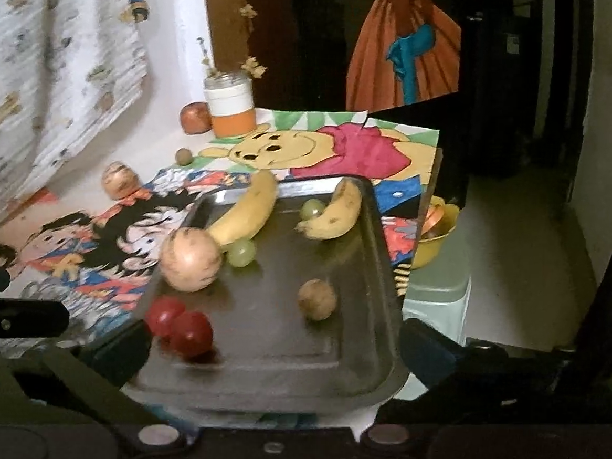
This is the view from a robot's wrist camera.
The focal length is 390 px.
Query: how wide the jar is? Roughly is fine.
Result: 8 centimetres.
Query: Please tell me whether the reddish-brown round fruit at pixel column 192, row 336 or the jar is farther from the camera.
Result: The jar.
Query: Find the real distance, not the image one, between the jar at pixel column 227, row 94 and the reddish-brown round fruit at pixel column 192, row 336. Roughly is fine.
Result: 48 centimetres.
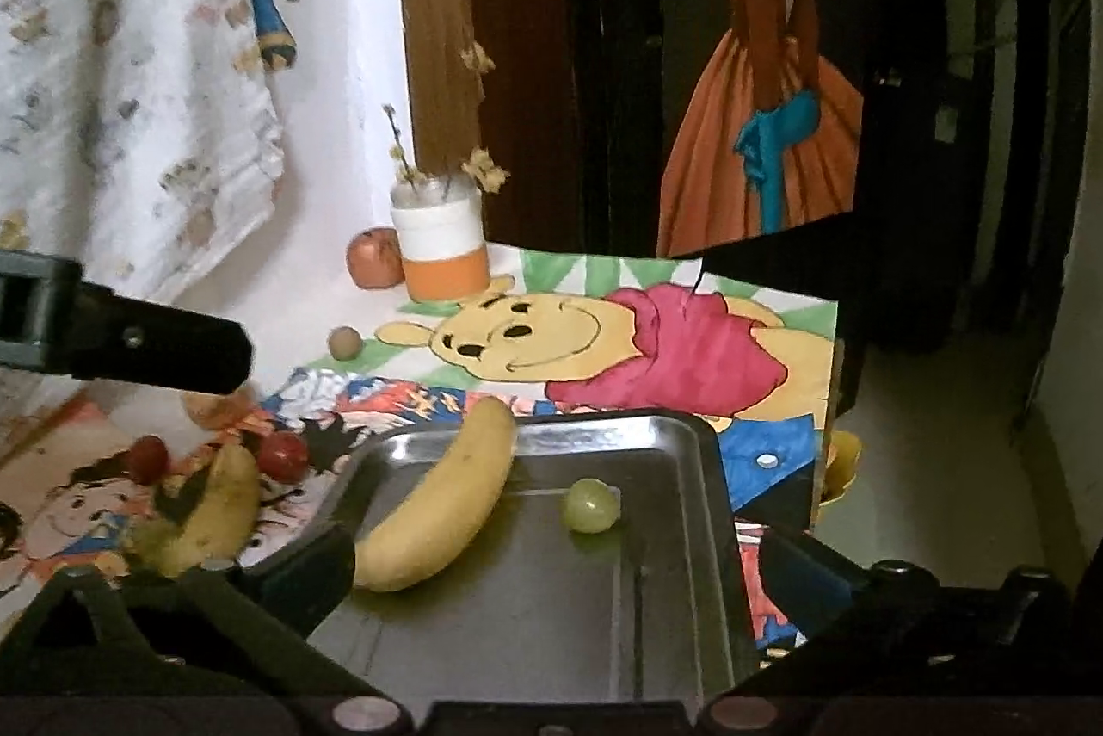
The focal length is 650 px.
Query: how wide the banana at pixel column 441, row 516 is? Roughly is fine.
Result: 4 centimetres.
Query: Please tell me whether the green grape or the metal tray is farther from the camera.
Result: The green grape.
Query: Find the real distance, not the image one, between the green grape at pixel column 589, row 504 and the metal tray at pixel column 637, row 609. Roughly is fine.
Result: 6 centimetres.
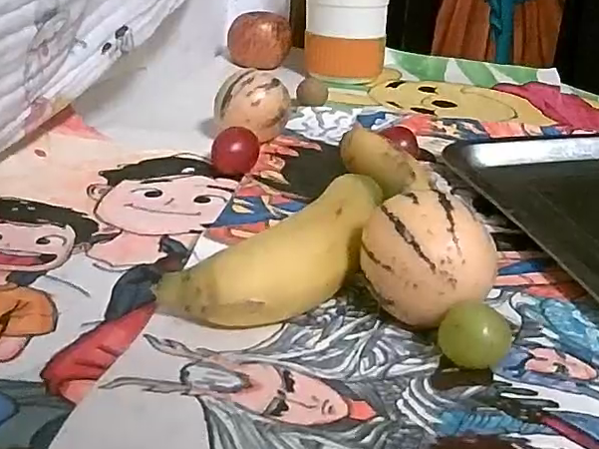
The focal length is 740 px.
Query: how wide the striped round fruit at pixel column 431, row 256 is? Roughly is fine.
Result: 5 centimetres.
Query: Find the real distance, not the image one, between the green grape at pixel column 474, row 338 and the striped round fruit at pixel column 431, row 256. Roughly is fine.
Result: 3 centimetres.
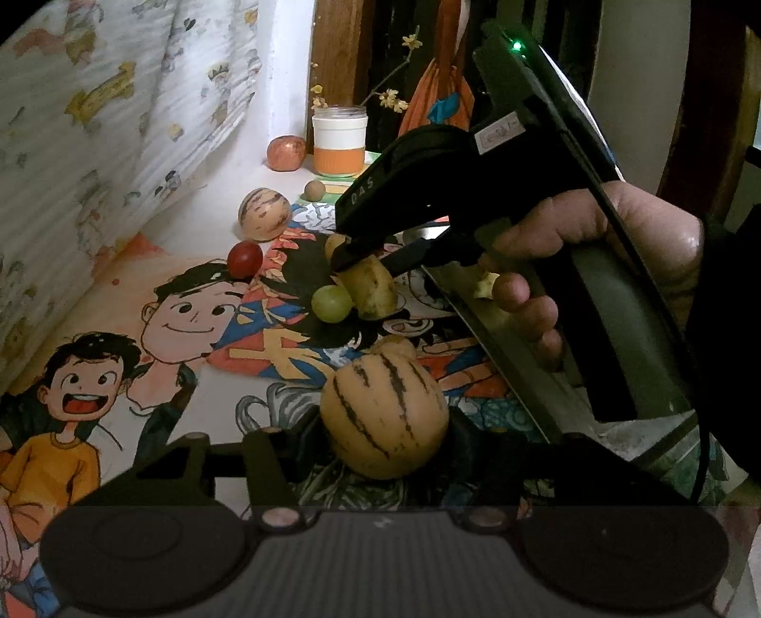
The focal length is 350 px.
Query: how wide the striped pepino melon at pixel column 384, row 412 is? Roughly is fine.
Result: 4 centimetres.
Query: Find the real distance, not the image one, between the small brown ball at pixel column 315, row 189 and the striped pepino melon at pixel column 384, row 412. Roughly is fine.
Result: 36 centimetres.
